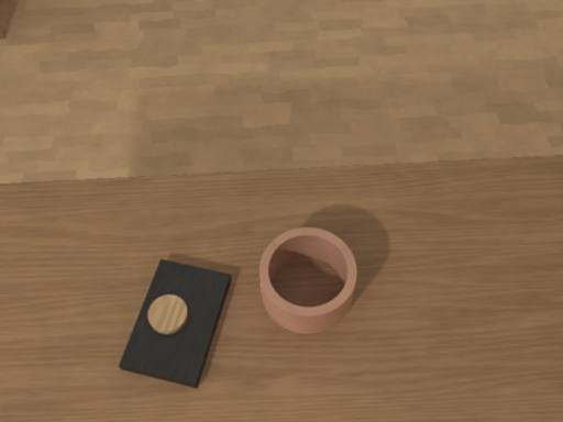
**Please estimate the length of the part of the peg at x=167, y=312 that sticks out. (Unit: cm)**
0.7 centimetres

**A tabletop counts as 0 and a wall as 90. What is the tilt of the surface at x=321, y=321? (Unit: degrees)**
90 deg

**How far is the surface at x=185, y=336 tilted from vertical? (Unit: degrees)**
90 deg

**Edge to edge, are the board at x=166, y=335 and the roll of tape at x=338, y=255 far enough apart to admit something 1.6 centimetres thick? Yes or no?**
Yes

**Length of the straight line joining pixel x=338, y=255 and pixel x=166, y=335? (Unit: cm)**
18.4 centimetres

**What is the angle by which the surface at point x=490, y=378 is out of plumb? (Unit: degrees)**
90 deg

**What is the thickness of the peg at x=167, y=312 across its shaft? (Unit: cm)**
3.8 centimetres

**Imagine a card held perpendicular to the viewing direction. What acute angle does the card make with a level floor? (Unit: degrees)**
31 deg

